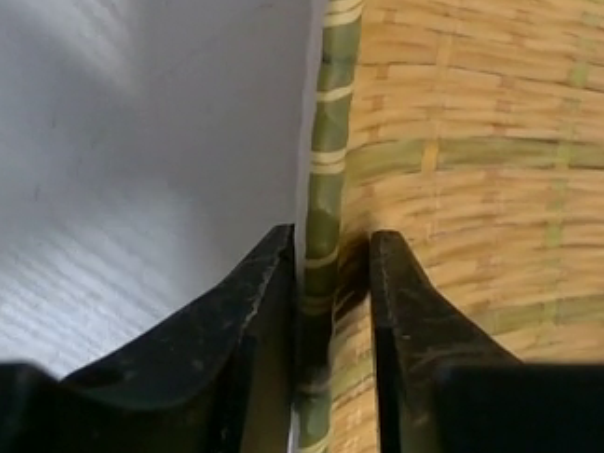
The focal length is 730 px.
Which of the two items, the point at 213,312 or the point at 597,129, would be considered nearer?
the point at 213,312

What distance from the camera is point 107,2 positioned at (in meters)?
0.14

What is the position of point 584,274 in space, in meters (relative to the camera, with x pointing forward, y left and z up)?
(0.205, -0.081, -0.014)

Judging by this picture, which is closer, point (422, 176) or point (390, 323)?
point (390, 323)

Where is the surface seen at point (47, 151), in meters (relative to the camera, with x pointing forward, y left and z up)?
(0.149, 0.050, 0.015)

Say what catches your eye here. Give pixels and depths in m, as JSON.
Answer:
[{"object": "tan woven plate", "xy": [582, 27], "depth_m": 0.173}]

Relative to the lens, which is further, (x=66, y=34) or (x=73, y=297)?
(x=73, y=297)

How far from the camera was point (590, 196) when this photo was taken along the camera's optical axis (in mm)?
195

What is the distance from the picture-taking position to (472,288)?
187 mm

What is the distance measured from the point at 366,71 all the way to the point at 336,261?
0.04 m

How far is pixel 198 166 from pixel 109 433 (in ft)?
0.41

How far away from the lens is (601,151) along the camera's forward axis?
0.19m

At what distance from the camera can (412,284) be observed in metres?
0.11

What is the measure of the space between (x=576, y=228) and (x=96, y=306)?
0.13 meters

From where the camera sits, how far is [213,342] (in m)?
0.09

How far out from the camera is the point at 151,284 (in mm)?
171

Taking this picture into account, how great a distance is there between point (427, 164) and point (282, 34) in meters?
0.04

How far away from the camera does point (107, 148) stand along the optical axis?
15.4 centimetres
